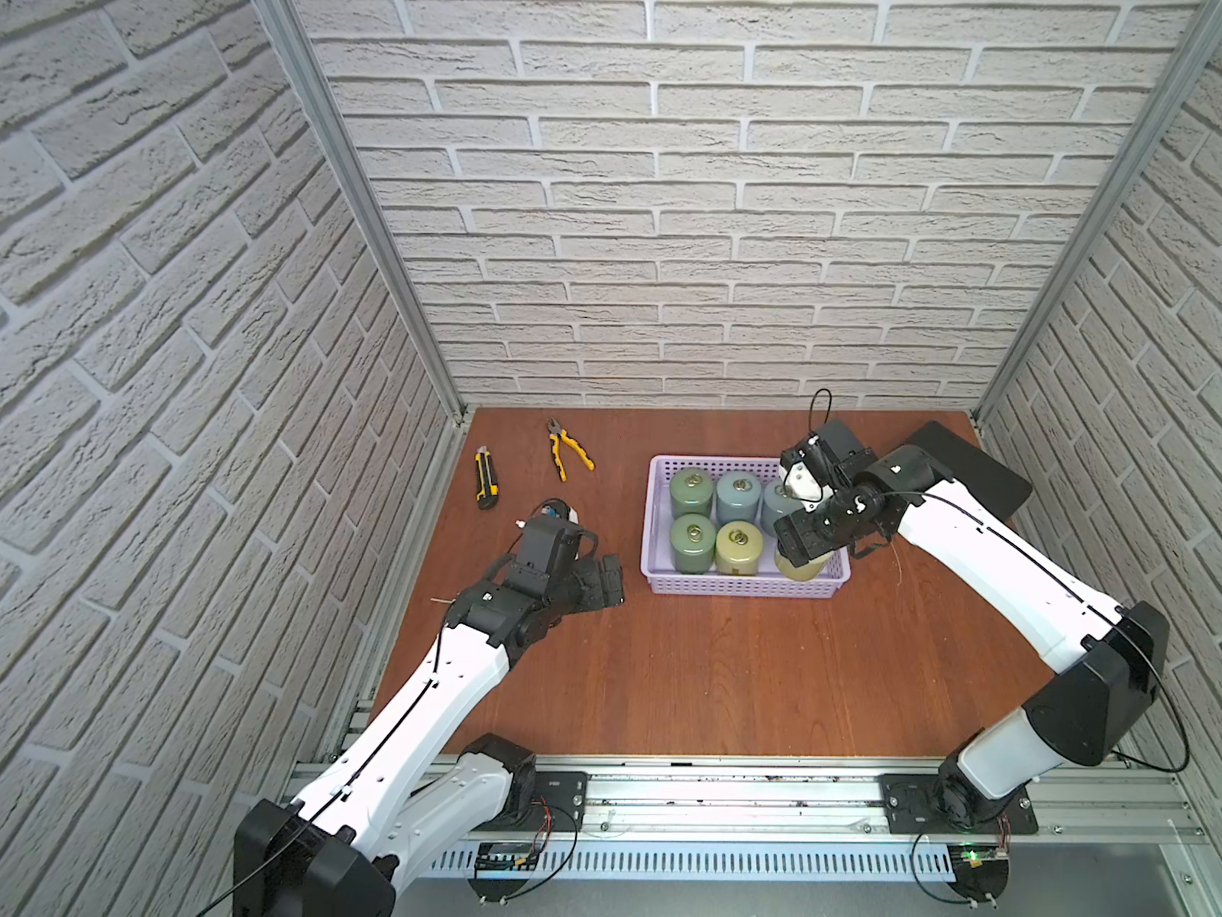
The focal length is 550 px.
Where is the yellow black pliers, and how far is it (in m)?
(557, 434), 1.163 m
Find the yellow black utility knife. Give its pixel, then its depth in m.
(487, 493), 1.068 m
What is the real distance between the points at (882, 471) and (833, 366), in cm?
67.1
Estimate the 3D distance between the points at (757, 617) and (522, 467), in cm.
55.4
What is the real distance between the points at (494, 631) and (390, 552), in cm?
62.0
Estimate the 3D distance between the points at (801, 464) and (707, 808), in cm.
50.6
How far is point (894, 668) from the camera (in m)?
0.880
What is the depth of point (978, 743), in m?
0.637
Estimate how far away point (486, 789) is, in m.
0.602
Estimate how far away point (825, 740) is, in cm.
81.5
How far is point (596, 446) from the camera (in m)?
1.162
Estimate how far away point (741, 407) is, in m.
1.254
